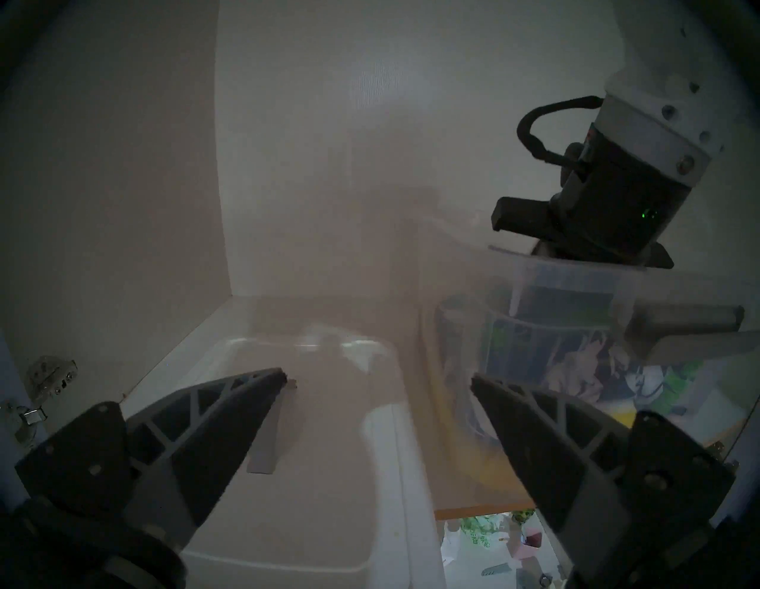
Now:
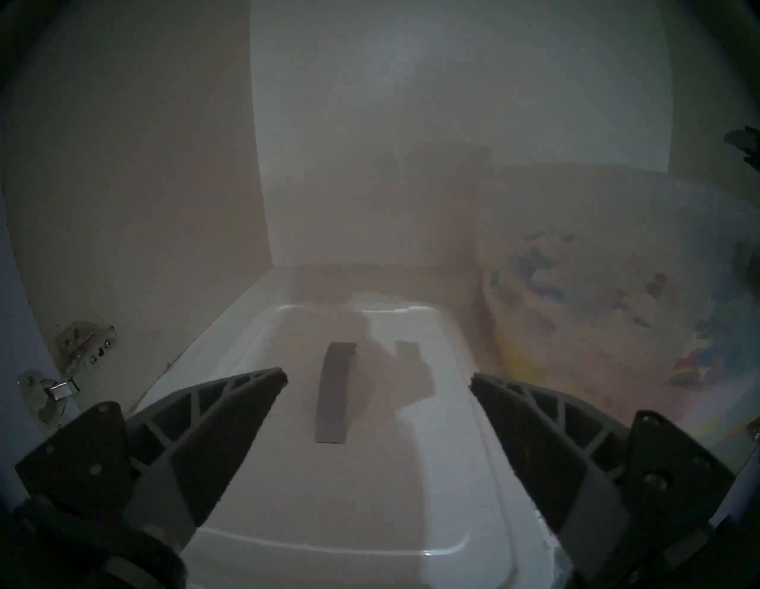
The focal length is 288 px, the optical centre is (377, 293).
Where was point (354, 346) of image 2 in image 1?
[295, 381]
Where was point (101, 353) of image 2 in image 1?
[64, 385]
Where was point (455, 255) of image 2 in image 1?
[406, 287]
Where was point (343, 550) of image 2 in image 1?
[263, 564]
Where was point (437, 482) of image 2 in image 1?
[351, 509]
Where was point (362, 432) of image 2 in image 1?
[291, 463]
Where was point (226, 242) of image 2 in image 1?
[182, 276]
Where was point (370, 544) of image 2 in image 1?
[286, 561]
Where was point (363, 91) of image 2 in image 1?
[319, 135]
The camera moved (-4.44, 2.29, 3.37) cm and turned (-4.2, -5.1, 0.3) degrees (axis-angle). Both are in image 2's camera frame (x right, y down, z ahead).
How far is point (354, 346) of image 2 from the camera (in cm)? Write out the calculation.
Match in image 1: (295, 381)
Lens distortion: small
With the camera's turn undone = (295, 381) rotated by (4.2, 5.1, -0.3) degrees = (324, 357)
Shift in x = 324 - 354 = -30 px
Pixels from centre = 324 - 377 = -53 px
Depth = (focal length * move right - pixels from centre * move ahead) / shift = (288 * (-4.44) - (-53) * 3.37) / (-30) = (-1278.72 - (-178.61)) / (-30) = -1100.11 / (-30) = 36.7 cm
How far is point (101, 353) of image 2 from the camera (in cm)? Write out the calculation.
Match in image 1: (64, 385)
Lens distortion: too large to triangulate
Depth ≈ 21.6 cm
